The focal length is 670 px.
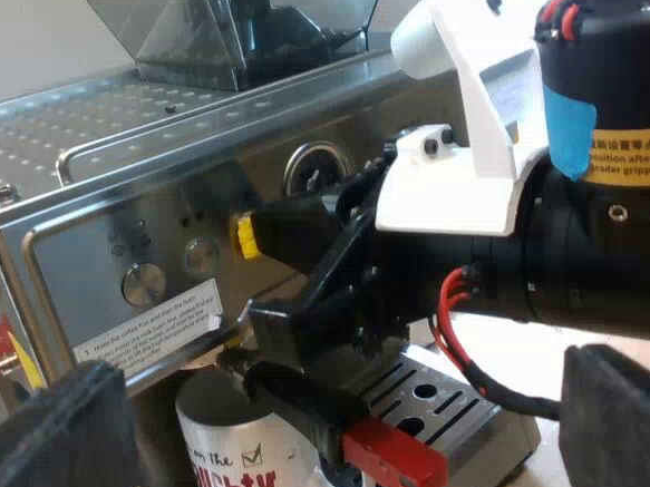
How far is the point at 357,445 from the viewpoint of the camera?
0.295 m

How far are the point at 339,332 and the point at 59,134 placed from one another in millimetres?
195

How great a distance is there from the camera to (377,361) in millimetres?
588

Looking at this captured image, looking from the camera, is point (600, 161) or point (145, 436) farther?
point (145, 436)

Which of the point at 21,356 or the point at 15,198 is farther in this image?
the point at 21,356

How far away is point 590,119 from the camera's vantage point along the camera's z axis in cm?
18.5

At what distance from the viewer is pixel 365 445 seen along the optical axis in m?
0.293

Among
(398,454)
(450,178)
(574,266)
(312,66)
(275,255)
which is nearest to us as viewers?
(574,266)

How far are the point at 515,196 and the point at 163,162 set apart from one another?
0.482 feet

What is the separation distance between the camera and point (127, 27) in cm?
43.2

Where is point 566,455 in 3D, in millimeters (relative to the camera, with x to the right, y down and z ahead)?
(42, 37, 117)

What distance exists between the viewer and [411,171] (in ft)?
0.837

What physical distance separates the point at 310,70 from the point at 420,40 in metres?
0.167

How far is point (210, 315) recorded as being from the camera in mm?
326

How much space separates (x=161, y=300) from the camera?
0.303 m

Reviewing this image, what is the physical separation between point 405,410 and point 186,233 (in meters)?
0.285

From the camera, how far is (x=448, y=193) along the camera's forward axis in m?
0.243

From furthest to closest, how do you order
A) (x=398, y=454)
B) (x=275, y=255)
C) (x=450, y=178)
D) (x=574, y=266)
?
(x=275, y=255) → (x=398, y=454) → (x=450, y=178) → (x=574, y=266)

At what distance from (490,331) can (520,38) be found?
50.0 cm

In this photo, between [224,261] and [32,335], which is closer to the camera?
[32,335]

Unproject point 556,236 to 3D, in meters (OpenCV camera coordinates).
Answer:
(0.075, -0.002, 0.220)

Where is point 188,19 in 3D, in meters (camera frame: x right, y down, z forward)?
(-0.075, -0.124, 0.379)

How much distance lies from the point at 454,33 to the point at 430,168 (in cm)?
5.0
